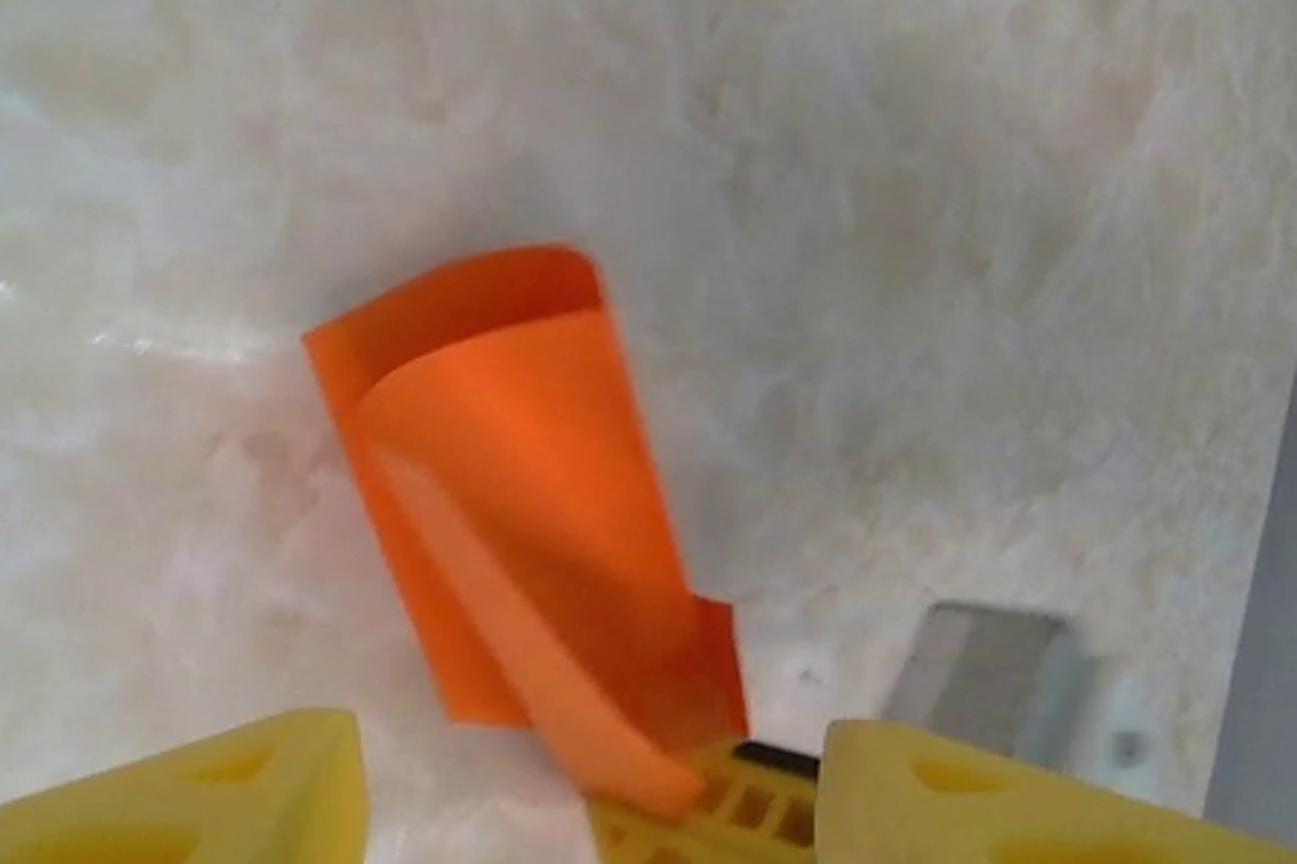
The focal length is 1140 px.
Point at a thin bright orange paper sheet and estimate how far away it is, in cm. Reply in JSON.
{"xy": [478, 394], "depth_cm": 22.4}
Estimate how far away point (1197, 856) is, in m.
0.07
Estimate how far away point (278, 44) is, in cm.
21.1
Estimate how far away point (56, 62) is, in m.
0.18
